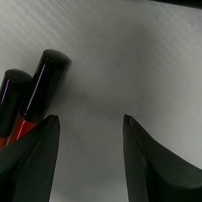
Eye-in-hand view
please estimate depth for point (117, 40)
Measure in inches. 5.3 in.
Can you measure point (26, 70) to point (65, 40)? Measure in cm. 2.8 cm.
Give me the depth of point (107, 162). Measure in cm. 16.9 cm.
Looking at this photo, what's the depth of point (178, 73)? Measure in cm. 13.8 cm.
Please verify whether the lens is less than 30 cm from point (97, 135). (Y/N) Y.
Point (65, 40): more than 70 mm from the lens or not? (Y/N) Y.
